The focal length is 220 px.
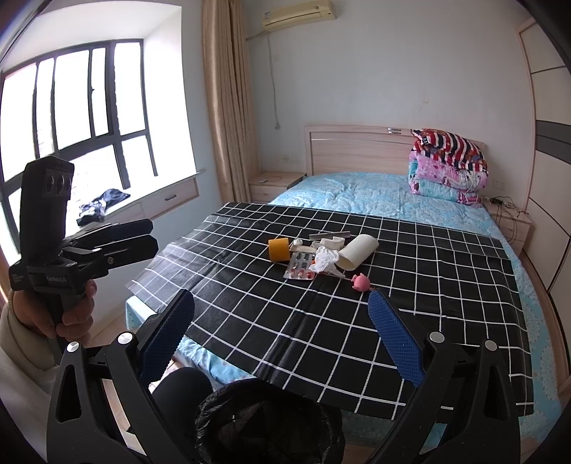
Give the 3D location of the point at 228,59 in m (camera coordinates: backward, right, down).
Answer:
(-1.533, -0.531, -1.630)

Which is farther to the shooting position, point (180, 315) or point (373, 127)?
point (373, 127)

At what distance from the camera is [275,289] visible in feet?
1.275

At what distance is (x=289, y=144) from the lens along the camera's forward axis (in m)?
2.210

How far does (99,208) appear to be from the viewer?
107.9cm

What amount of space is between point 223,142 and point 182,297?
6.360 feet

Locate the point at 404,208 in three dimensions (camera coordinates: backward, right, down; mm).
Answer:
(-1218, 746, -154)

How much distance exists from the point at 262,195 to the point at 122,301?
5.253 ft

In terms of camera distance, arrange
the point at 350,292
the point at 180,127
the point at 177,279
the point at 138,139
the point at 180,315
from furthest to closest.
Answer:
1. the point at 138,139
2. the point at 180,127
3. the point at 177,279
4. the point at 350,292
5. the point at 180,315

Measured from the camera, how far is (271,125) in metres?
2.197

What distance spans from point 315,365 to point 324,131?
2.093 metres

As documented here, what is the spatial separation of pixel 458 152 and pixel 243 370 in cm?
176.4

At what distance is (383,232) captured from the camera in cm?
50.9

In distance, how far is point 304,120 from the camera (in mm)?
2015

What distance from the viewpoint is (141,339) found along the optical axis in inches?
2.59

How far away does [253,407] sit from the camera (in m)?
0.374

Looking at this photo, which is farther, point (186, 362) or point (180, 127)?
point (180, 127)

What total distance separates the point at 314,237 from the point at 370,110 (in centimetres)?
176.6

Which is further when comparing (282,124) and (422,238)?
(282,124)

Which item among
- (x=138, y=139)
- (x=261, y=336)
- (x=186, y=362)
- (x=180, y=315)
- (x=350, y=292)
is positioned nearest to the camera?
(x=180, y=315)

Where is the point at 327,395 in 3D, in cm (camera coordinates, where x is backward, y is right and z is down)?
(-21.1, 5.2, 19.8)

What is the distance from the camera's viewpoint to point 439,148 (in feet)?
3.913

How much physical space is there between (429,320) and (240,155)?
204.2cm
